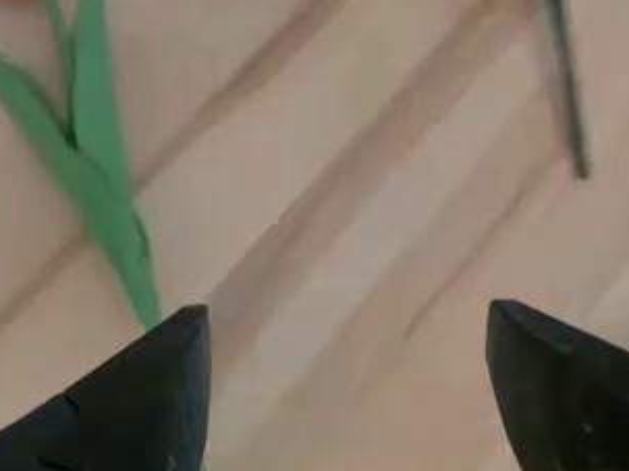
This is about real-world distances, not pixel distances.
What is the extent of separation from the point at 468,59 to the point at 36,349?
0.193 meters

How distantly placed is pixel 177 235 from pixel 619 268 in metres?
0.209

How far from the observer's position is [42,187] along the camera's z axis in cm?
20.1

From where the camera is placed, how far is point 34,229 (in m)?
0.201

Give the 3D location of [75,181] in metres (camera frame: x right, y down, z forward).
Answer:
(-0.071, -0.016, 0.195)

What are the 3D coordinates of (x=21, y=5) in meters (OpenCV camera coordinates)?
(-0.088, -0.070, 0.195)

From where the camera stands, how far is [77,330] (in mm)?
208

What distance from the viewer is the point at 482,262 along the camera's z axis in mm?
280

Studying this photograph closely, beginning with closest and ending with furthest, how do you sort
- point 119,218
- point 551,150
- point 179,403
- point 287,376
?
point 179,403 → point 119,218 → point 287,376 → point 551,150

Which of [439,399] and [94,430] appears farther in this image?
[439,399]

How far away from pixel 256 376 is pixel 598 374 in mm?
170

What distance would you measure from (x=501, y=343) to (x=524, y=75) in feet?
0.684

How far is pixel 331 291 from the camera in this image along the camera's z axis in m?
0.248

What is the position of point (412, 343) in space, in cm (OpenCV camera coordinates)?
(3.8, 4.2, 26.6)

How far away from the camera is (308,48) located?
0.239m

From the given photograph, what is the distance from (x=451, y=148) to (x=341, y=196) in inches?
2.10

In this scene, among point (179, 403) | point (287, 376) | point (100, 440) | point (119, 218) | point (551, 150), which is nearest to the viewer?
point (100, 440)

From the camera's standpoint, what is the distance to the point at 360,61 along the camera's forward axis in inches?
9.79

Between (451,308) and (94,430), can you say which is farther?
(451,308)

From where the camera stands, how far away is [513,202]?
285 mm

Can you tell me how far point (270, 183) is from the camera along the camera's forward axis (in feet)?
0.772

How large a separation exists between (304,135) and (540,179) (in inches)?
4.46
